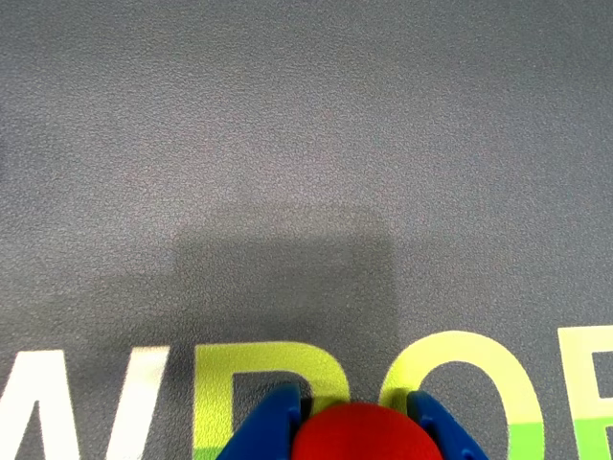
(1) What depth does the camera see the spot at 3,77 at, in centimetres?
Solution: Estimated at 12.2 cm.
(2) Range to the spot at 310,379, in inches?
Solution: Maybe 4.3 in.
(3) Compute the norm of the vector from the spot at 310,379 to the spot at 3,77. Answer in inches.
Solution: The distance is about 6.2 in.
